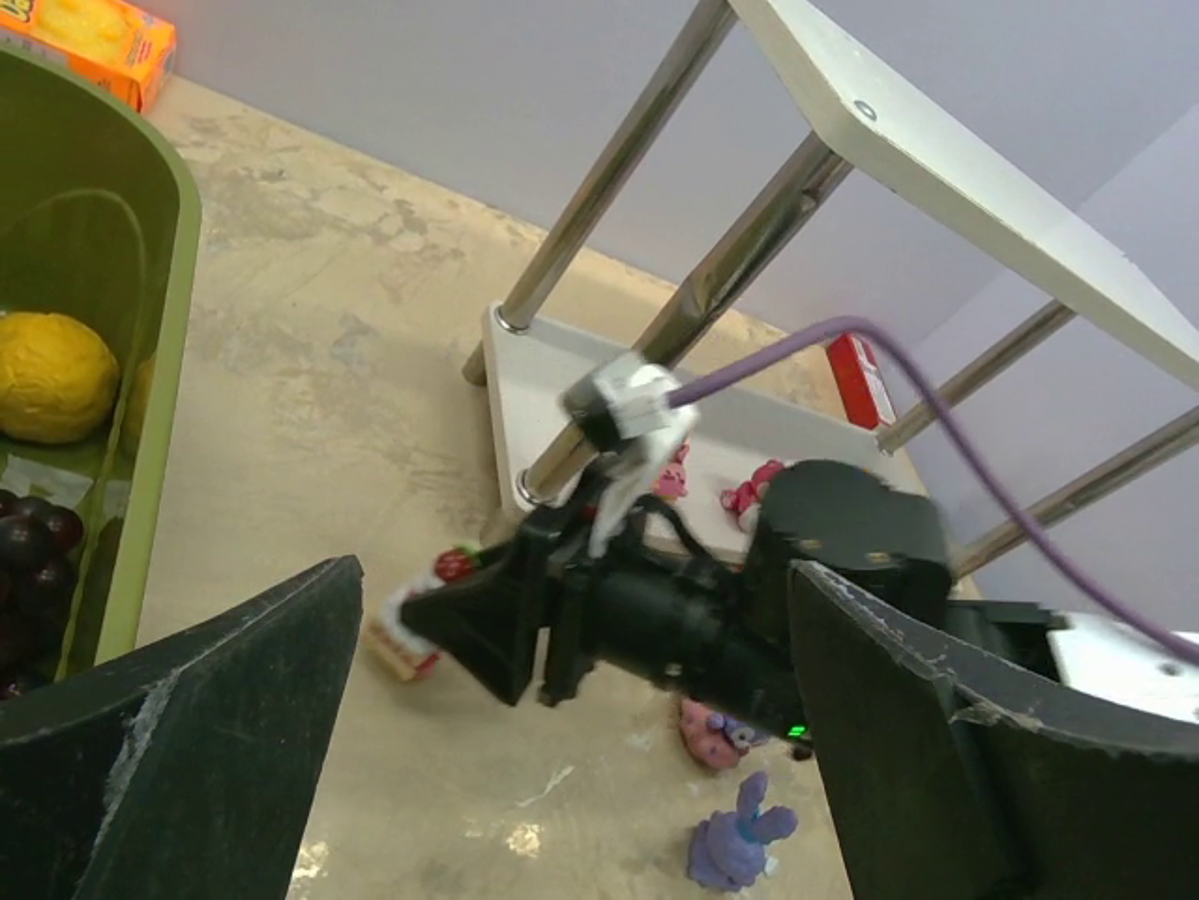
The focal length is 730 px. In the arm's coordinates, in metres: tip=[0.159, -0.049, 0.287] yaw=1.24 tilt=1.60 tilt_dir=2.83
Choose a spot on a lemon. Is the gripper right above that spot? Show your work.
Lemon: at (60, 375)
Where the gripper would land: (254, 887)
Offset right in the image ≈ -0.158 m
Offset up in the image ≈ 0.172 m
Image right, in the arm's axes = (cos(yaw), sin(yaw)) = (cos(1.24), sin(1.24)) = (0.325, 0.946)
Image up, in the arm's axes = (-sin(yaw), cos(yaw)) = (-0.946, 0.325)
Move = offset right × image right + offset up × image up = -0.158 × (0.325, 0.946) + 0.172 × (-0.946, 0.325) = (-0.214, -0.094) m
Goal = tip + move = (0.159, -0.049) + (-0.214, -0.094) = (-0.055, -0.143) m
Distance to move = √((-0.214)² + (-0.094)²) = 0.234 m
Lined up (within 0.02 m)? 0.234 ≥ 0.02, so no
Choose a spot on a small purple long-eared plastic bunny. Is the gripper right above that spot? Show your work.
Small purple long-eared plastic bunny: at (731, 842)
Where the gripper would land: (254, 887)
Offset right in the image ≈ 0.243 m
Offset up in the image ≈ 0.044 m
Image right, in the arm's axes = (cos(yaw), sin(yaw)) = (cos(1.24), sin(1.24)) = (0.325, 0.946)
Image up, in the arm's axes = (-sin(yaw), cos(yaw)) = (-0.946, 0.325)
Move = offset right × image right + offset up × image up = 0.243 × (0.325, 0.946) + 0.044 × (-0.946, 0.325) = (0.037, 0.244) m
Goal = tip + move = (0.159, -0.049) + (0.037, 0.244) = (0.196, 0.195) m
Distance to move = √(0.037² + 0.244²) = 0.247 m
Lined up (within 0.02 m)? 0.247 ≥ 0.02, so no
